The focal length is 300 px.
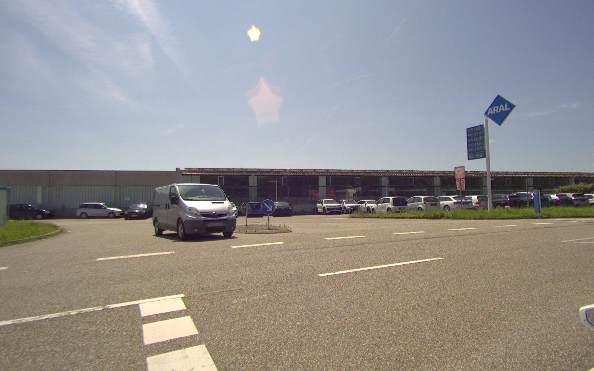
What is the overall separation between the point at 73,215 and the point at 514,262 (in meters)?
35.9

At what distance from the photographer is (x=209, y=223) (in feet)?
32.7

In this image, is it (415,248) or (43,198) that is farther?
(43,198)

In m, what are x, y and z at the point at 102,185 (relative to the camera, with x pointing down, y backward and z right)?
(-0.22, -31.85, -20.58)

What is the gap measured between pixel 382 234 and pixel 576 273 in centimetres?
549

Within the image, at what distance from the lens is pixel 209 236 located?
10703 millimetres

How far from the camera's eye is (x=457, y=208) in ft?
70.5

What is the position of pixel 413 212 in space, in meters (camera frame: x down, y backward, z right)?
(1.69, -21.49, 8.03)

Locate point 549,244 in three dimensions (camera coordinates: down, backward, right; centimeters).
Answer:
(153, -857, 705)

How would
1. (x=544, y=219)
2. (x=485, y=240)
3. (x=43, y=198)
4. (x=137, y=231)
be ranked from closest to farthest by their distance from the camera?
(x=485, y=240)
(x=137, y=231)
(x=544, y=219)
(x=43, y=198)

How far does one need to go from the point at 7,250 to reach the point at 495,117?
83.5 ft

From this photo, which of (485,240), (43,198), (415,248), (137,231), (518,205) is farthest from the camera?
(43,198)

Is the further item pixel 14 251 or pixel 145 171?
pixel 145 171

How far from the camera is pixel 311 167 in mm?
37403

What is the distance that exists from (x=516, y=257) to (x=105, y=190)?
35524 millimetres

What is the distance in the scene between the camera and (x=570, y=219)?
16486mm

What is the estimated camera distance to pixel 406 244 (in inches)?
331

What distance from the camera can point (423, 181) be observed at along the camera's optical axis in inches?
1687

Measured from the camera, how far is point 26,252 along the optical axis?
7.68 metres

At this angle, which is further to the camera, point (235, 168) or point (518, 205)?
point (235, 168)

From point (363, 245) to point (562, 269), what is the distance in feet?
13.9

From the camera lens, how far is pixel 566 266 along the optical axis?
6.14 m

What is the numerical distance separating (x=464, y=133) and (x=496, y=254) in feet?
60.4
